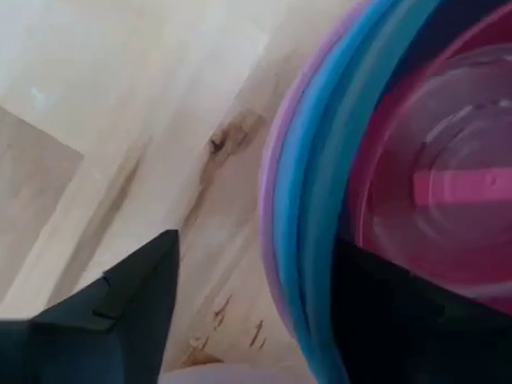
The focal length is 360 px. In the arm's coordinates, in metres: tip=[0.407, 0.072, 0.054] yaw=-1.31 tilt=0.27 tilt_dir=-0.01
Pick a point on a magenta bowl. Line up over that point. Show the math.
Magenta bowl: at (464, 175)
Spot straight below the gripper: (227, 212)
Offset right in the picture ~ 0.087 m
Offset up in the picture ~ 0.020 m
Picture right, in the arm's axes = (cos(yaw), sin(yaw)) = (cos(-1.31), sin(-1.31)) = (0.258, -0.966)
Picture up, in the arm's axes = (-sin(yaw), cos(yaw)) = (0.966, 0.258)
Move = offset right * picture right + offset up * picture up = 0.087 * (0.258, -0.966) + 0.020 * (0.966, 0.258) = (0.042, -0.079) m
New position = tip + move = (0.407, 0.072) + (0.042, -0.079) = (0.449, -0.007) m
Distance to move = sqrt(0.042**2 + (-0.079)**2) = 0.089 m
Lined up before the move (within 0.02 m)? 0.089 >= 0.02, so no
